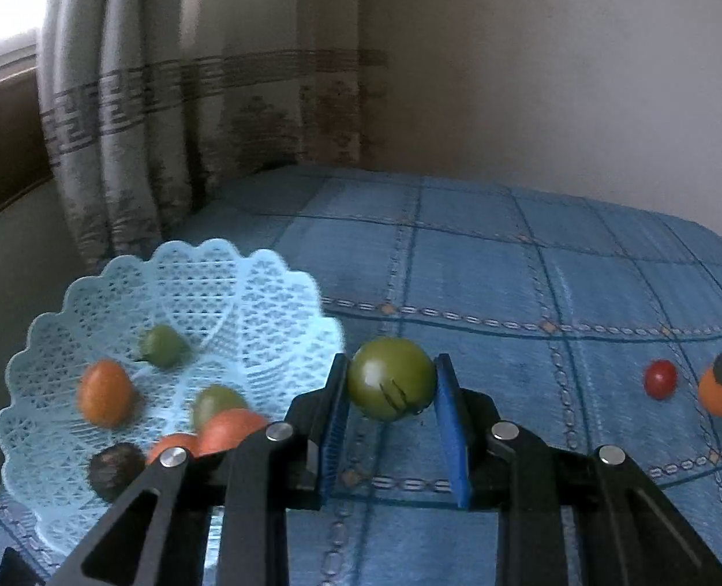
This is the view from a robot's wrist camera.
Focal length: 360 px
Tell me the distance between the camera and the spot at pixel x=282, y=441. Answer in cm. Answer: 7.5cm
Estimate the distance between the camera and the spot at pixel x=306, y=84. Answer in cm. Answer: 53.5cm
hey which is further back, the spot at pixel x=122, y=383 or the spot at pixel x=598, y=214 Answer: the spot at pixel x=598, y=214
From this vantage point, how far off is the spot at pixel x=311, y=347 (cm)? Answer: 18.9cm
